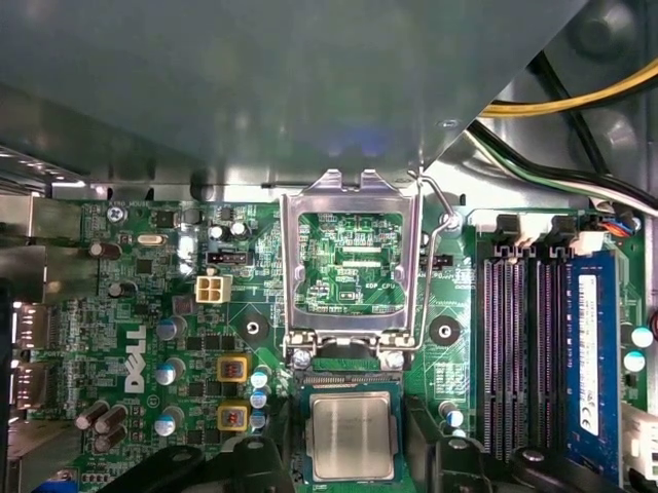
<question>How far from the camera would you say the cpu at x=352, y=437 is in millimeters? No need to be exact. Reply in plain English.</question>
<answer>The depth is 150 mm.</answer>
<question>I'm wondering how far the cpu at x=352, y=437 is from the green motherboard at x=155, y=309. Measure in millimeters. No need to be exact. Reply in plain English.</question>
<answer>My estimate is 90 mm.</answer>
<question>need distance the point at x=444, y=353 to the point at x=503, y=312
Measure in millimeters. No need to be exact. Reply in plain English.</question>
<answer>Approximately 28 mm.</answer>
<question>camera to the green motherboard at x=155, y=309 distance pls
Measure in millimeters. No need to be exact. Reply in plain English.</question>
<answer>Somewhere near 159 mm.</answer>
<question>Range to the point at x=272, y=225 in millimeters? No need to be exact. Reply in plain English.</question>
<answer>I'd say 161 mm.</answer>
<question>Is it the point at x=143, y=177 or the point at x=488, y=51 that's farther from the camera? Reply in plain English.</question>
<answer>The point at x=143, y=177 is further away.</answer>
